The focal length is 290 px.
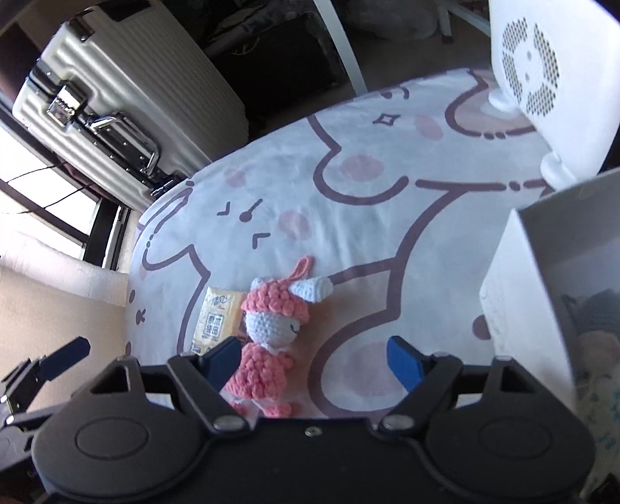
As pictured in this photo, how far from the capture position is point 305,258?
0.278m

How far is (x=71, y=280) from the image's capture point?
35.4 cm

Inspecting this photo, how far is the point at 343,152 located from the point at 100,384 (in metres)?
0.328

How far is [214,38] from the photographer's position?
0.567 m

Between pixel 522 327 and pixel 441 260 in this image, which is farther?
pixel 441 260

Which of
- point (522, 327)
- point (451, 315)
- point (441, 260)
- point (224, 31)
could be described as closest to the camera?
point (522, 327)

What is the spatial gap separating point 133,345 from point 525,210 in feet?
1.504

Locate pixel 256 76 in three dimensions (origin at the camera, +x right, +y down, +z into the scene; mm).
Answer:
(-152, -494, 612)

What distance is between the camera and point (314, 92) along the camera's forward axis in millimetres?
679

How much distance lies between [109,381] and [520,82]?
40.4cm

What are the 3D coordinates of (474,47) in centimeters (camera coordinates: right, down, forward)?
(47.4, -65.9, 56.8)

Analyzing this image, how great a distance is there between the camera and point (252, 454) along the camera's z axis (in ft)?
0.153

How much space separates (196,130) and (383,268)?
0.389m

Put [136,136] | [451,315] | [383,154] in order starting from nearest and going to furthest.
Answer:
[451,315] → [383,154] → [136,136]

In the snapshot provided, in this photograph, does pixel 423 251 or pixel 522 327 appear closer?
pixel 522 327

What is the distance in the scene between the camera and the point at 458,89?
0.988 ft

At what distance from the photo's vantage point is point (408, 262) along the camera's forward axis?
0.239m

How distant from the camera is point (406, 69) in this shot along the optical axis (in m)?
0.617

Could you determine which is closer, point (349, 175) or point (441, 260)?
point (441, 260)

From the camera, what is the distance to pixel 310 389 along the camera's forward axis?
8.88 inches

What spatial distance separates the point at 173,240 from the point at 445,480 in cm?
43.2

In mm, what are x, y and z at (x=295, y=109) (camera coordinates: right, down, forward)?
(-53, -421, 680)

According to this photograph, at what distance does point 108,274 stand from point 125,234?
0.814 ft
